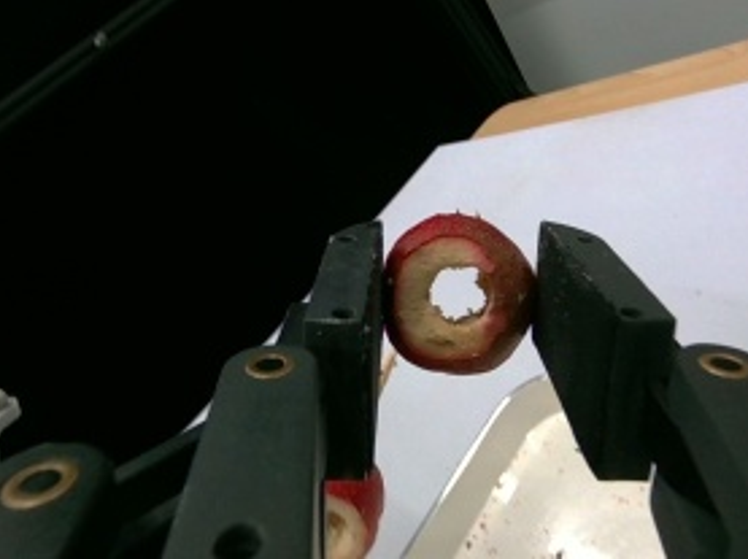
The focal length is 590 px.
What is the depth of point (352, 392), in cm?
7.3
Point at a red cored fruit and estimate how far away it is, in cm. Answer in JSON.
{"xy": [463, 344], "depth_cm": 8.5}
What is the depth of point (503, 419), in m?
0.267
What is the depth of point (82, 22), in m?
1.231
